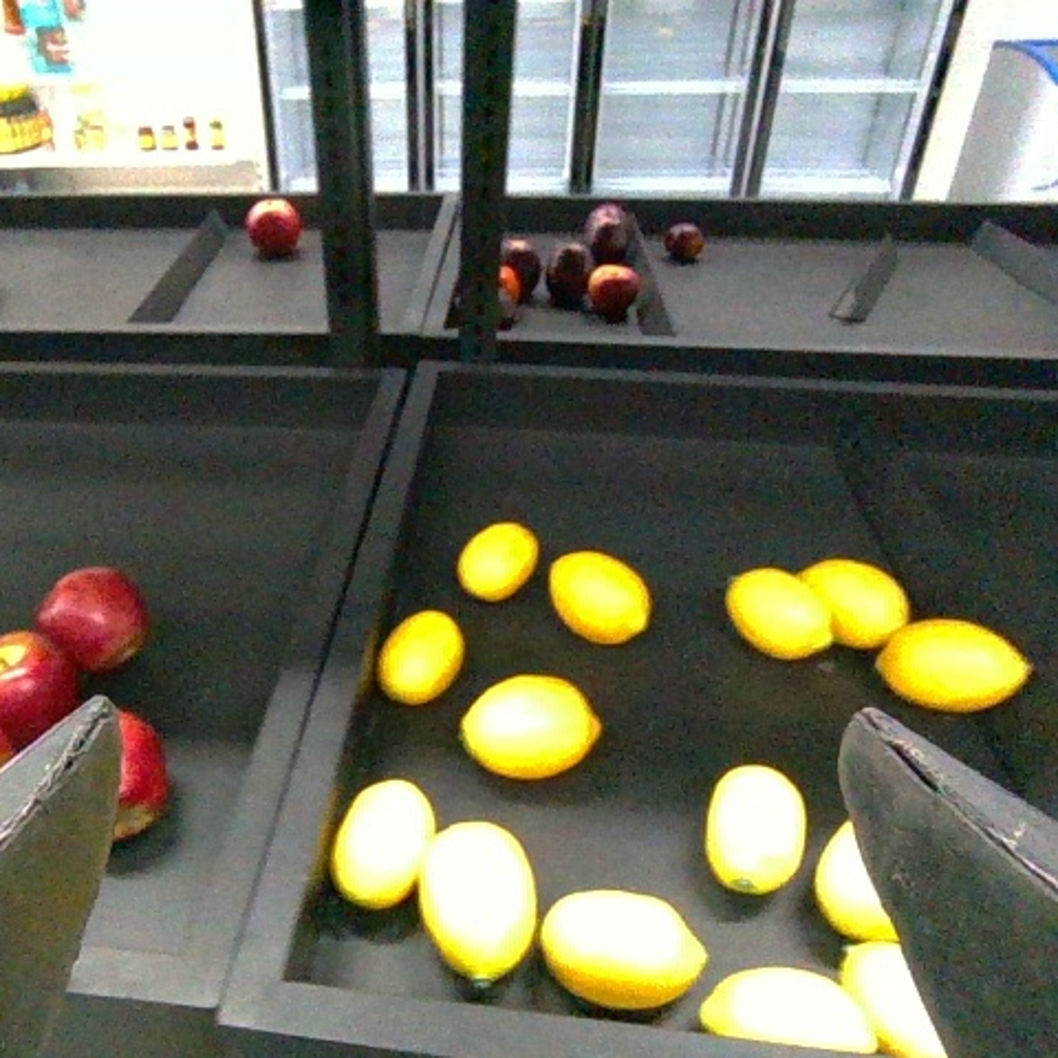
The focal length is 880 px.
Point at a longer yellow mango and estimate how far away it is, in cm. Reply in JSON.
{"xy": [622, 951], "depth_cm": 44.6}
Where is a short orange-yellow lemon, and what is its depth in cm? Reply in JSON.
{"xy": [600, 598], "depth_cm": 69.3}
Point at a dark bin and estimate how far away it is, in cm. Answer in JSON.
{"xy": [366, 554], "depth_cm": 67.7}
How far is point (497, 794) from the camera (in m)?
0.587
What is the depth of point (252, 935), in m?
0.420
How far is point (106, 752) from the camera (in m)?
0.095
